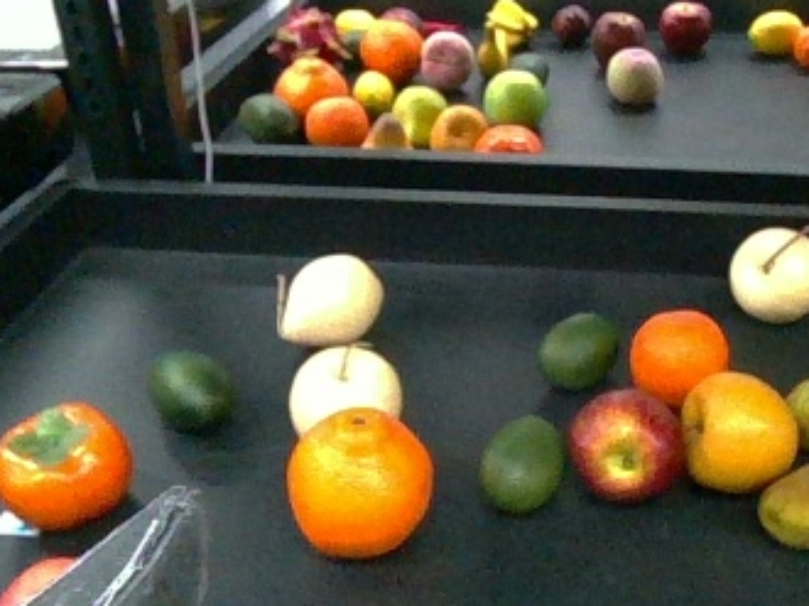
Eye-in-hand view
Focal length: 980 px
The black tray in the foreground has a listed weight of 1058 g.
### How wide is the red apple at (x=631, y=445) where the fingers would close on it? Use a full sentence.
Side to side, the width of the red apple at (x=631, y=445) is about 8.1 centimeters.

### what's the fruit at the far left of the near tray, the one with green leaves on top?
an orange persimmon

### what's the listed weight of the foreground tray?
The foreground tray's listed weight is 1058 g.

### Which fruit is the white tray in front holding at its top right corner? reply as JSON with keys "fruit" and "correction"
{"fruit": "pale yellow pear-like fruit with a stem", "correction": "the front tray is black, not white"}

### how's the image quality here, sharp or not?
grainy and a bit soft

